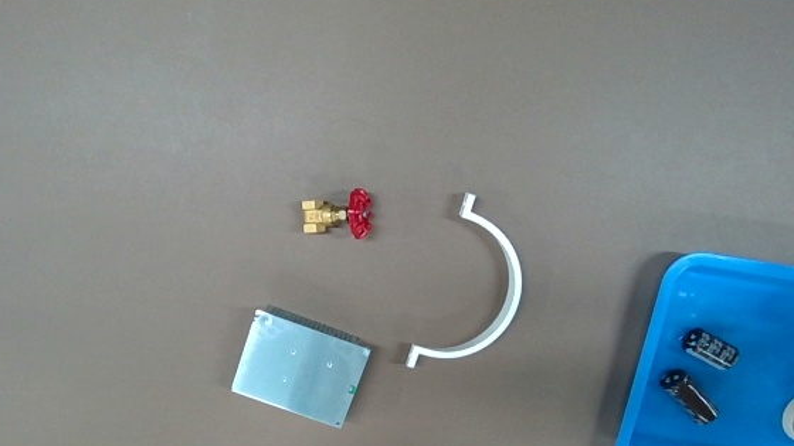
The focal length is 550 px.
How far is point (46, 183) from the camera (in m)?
0.608
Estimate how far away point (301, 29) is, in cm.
56.6
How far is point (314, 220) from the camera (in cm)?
58.0
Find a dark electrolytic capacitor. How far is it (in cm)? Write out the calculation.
Location: (678, 384)
Endpoints: (667, 372), (712, 419)
Size in pixels = √((712 - 667)² + (419 - 372)²) = 65 px
Actual size ≈ 6.9 cm
Depth = focal length · actual size / size in pixels = 550 · 6.9 / 65 = 58.4 cm
